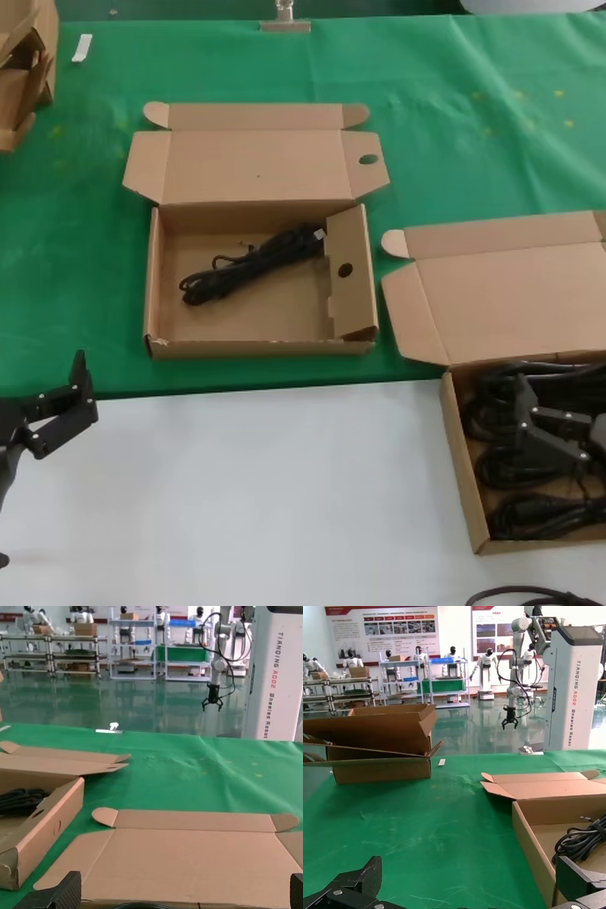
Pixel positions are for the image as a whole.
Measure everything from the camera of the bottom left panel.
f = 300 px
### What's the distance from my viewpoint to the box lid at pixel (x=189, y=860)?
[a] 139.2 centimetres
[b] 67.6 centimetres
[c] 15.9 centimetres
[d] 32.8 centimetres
[d] 32.8 centimetres

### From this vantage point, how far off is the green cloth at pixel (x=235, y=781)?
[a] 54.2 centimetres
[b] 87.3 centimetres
[a] 54.2 centimetres

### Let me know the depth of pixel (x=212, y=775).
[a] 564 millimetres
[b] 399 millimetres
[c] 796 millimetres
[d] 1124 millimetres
[a] 564 millimetres

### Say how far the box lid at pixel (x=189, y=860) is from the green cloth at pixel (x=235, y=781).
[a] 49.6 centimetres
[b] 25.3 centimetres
[b] 25.3 centimetres

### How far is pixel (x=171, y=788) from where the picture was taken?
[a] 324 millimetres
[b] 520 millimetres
[b] 520 millimetres

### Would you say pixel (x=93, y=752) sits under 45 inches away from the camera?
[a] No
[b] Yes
[b] Yes

